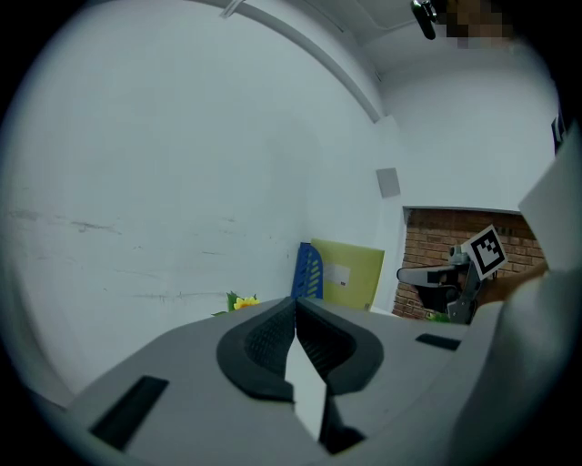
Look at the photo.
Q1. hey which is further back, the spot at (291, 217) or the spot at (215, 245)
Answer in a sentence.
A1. Between the spot at (215, 245) and the spot at (291, 217), the one that lies farther from the camera is the spot at (291, 217).

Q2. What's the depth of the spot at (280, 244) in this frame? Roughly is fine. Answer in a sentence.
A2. The z-distance from the camera to the spot at (280, 244) is 42 centimeters.

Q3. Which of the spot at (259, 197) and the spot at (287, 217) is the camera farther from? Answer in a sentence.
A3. Seen from the camera, of the spot at (259, 197) and the spot at (287, 217) the further one is the spot at (287, 217).

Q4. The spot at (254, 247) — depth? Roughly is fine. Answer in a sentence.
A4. The spot at (254, 247) is at a depth of 37 centimeters.

